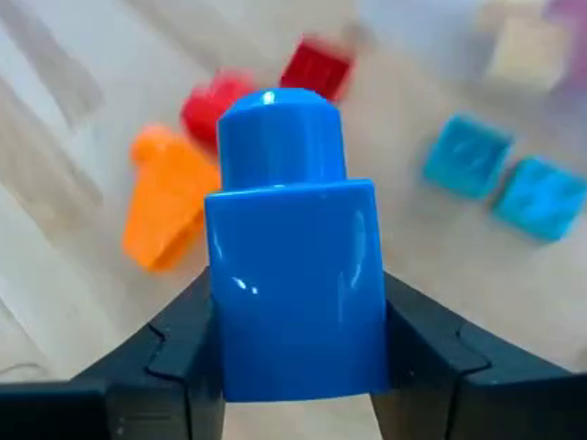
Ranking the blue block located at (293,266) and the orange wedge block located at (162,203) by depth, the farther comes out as the orange wedge block.
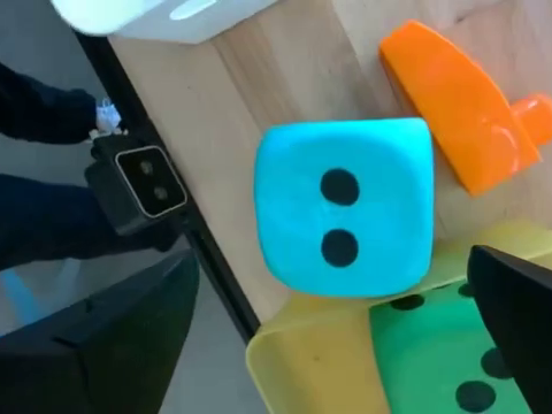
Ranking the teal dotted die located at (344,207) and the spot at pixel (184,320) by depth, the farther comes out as the teal dotted die located at (344,207).
